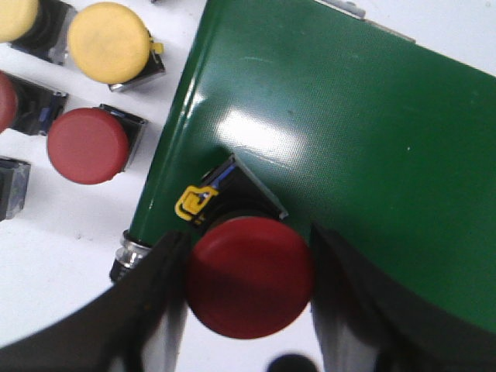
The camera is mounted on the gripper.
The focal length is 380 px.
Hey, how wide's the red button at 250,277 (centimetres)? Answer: ~3.8 cm
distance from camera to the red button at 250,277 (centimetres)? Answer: ~11.0 cm
